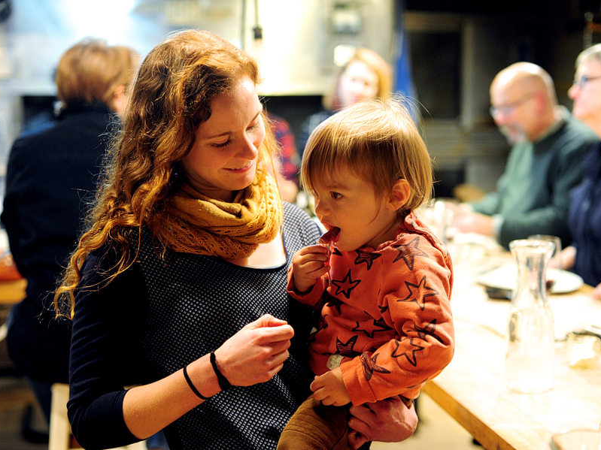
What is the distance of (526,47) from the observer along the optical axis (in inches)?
256

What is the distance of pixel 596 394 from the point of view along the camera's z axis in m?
1.24

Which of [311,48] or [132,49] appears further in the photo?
[311,48]

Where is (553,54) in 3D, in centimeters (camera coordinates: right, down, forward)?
(277, -187, 641)

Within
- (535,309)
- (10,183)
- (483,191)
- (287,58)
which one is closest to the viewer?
(535,309)

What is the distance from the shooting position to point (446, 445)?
277 cm

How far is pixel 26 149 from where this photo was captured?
1.85 meters

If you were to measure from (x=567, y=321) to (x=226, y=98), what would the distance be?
3.98 ft

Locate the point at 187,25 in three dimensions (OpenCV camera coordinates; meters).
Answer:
(-0.92, -1.63, 4.71)

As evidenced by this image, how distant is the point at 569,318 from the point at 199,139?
1.25 m

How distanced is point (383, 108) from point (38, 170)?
1.27m

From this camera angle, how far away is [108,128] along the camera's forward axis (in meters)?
1.94

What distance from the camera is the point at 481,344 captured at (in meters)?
1.53

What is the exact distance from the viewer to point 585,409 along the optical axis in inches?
46.2

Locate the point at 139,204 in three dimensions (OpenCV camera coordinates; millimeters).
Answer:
(-278, -35, 999)

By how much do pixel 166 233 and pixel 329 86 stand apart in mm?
4132

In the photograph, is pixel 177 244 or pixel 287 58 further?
pixel 287 58

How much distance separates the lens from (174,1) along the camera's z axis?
4.68 metres

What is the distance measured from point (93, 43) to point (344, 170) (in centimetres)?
144

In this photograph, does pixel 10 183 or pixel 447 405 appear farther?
pixel 10 183

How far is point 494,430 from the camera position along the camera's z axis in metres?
1.09

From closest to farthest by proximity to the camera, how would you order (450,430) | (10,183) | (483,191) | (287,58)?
(10,183) < (450,430) < (287,58) < (483,191)

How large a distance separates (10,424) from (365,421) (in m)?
2.74
